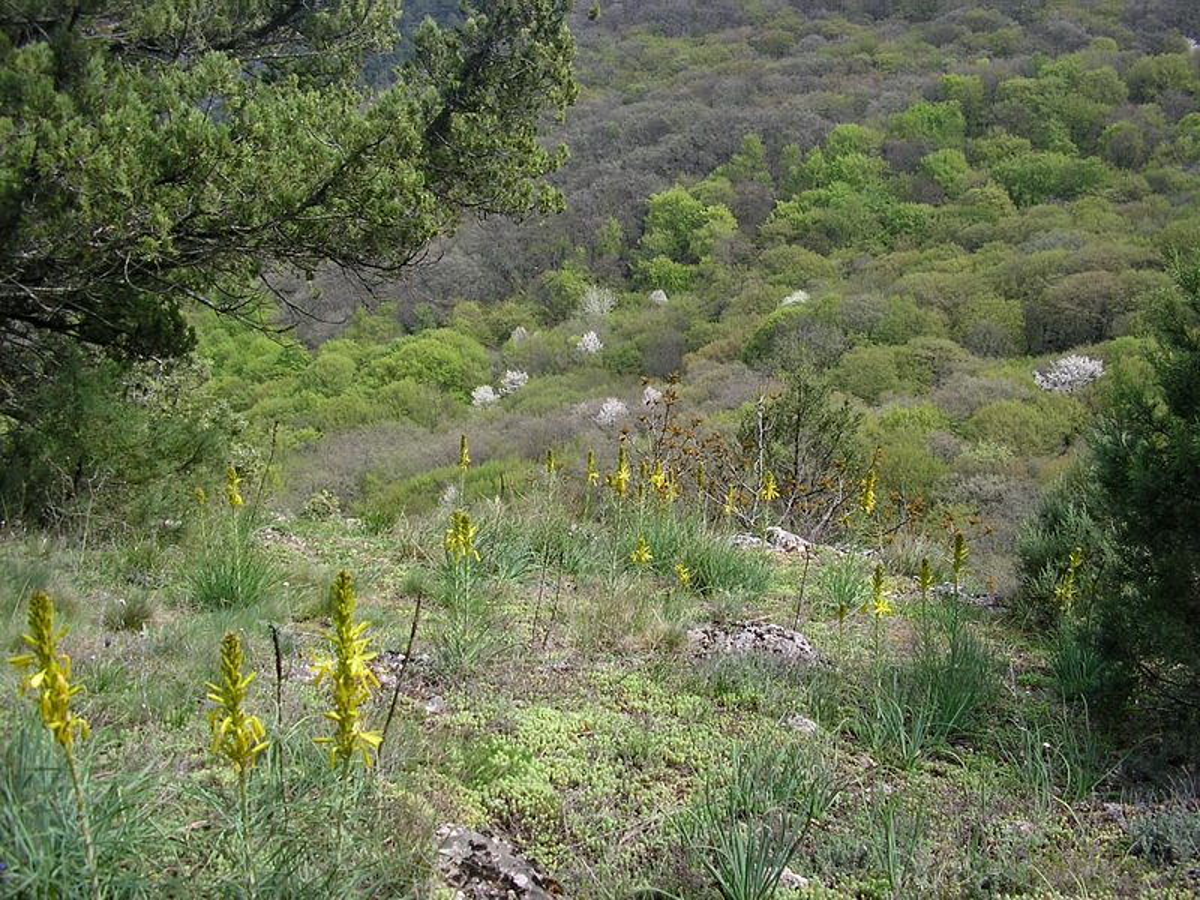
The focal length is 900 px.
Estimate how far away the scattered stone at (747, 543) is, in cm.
640.4
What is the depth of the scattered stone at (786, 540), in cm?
717.0
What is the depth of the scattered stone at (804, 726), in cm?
338.5
